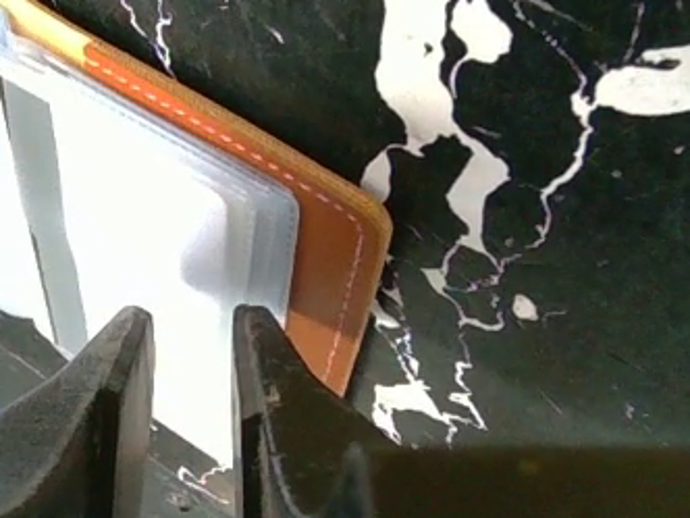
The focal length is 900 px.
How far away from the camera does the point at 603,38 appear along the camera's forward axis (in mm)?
97

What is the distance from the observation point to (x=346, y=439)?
89 millimetres

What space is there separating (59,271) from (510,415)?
3.84 inches

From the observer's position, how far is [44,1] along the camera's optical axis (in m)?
0.148

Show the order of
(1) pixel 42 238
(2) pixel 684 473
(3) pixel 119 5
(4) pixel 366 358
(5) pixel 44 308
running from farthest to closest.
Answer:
1. (5) pixel 44 308
2. (1) pixel 42 238
3. (4) pixel 366 358
4. (3) pixel 119 5
5. (2) pixel 684 473

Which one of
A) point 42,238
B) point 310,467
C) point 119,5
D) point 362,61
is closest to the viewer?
point 310,467

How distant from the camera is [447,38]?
0.107m

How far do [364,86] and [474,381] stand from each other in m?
0.054

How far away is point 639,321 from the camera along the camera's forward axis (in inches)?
4.74

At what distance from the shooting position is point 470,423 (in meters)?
0.157

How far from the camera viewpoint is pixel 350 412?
0.097 meters

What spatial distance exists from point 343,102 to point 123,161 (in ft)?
0.143

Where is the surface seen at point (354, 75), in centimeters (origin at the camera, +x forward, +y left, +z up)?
(12.0, -0.1, 2.4)

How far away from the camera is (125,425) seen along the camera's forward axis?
0.395 ft

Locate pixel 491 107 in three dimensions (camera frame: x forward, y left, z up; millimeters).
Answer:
(111, -17, 18)

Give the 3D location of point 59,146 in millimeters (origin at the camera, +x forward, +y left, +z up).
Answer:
(155, 51, 20)

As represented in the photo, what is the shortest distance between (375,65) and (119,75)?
4.8 centimetres

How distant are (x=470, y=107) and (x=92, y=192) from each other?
3.03 inches

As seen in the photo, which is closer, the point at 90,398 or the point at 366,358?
the point at 90,398

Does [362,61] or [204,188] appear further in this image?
[204,188]

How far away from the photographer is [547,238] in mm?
120

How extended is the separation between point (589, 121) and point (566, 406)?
5.2cm
